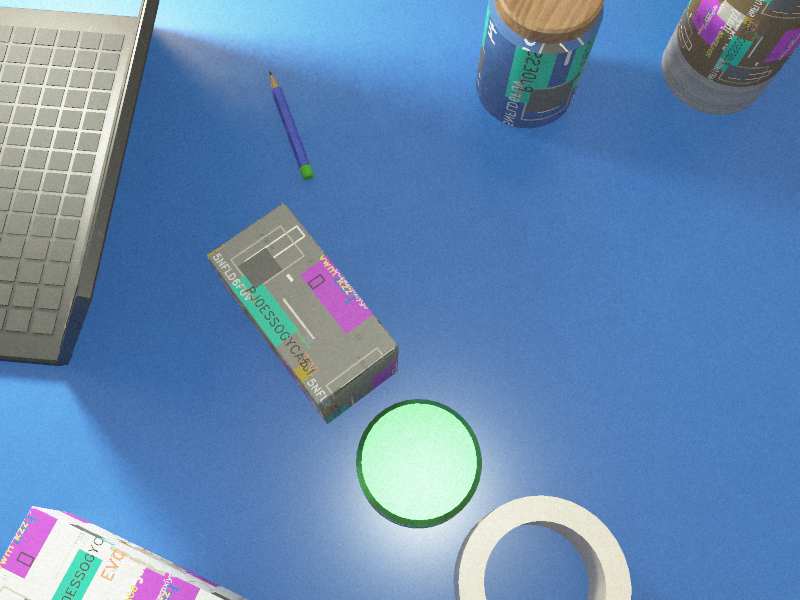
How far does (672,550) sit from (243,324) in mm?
346

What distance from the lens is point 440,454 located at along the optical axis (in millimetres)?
528

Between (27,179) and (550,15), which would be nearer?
(550,15)

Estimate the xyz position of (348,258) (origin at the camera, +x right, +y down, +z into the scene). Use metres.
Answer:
(-0.040, -0.032, 0.611)

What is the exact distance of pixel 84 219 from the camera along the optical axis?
1.994 ft

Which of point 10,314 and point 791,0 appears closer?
point 791,0

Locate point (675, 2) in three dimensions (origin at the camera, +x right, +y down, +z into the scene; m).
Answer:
(0.241, -0.260, 0.689)

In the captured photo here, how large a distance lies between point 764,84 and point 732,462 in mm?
298

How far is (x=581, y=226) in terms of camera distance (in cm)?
62.0

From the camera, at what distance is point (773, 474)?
1.833 feet

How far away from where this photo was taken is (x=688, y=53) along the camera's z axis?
0.616m

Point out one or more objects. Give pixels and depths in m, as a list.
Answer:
- can (418, 463): 0.526 m
- box (306, 312): 0.520 m

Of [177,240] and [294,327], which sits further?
[177,240]

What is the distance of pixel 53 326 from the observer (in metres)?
0.579

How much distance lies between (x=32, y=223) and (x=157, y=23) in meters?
0.208

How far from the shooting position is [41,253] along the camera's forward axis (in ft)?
1.961

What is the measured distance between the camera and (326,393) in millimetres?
502

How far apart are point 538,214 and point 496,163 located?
0.055m
